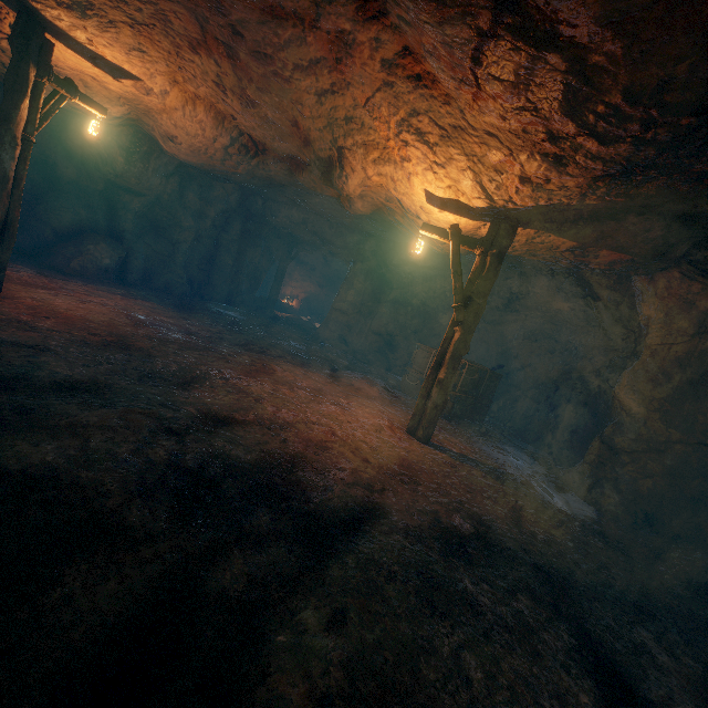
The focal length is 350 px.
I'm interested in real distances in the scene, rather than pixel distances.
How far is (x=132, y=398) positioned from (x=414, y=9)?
5189 mm

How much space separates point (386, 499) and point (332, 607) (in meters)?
2.04

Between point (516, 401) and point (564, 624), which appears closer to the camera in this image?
point (564, 624)

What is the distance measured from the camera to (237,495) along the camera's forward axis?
3611 mm

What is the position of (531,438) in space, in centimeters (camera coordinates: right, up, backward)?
(557, -266, -1111)

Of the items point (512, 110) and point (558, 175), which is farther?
point (558, 175)

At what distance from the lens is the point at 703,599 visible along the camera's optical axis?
4840 millimetres

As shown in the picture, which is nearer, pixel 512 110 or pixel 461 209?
pixel 512 110

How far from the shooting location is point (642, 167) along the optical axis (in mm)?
4332

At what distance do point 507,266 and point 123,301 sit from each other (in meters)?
11.8

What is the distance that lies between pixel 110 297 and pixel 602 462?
499 inches

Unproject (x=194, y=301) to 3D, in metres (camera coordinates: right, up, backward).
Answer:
(-6.51, 2.14, -14.41)

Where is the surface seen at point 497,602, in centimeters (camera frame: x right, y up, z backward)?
(131, -227, -323)

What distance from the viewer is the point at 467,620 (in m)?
2.90

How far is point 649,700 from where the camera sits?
9.59 feet

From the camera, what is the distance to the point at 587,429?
10000mm

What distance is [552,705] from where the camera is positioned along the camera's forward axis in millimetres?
2457

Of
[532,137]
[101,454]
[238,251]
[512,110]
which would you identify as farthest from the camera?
[238,251]

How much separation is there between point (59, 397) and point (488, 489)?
6.35 meters

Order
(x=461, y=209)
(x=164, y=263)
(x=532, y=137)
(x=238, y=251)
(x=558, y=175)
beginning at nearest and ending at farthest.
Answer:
(x=532, y=137) → (x=558, y=175) → (x=461, y=209) → (x=164, y=263) → (x=238, y=251)

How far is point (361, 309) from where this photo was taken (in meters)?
16.0

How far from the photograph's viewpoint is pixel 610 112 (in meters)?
3.36

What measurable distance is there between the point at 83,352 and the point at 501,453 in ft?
28.6
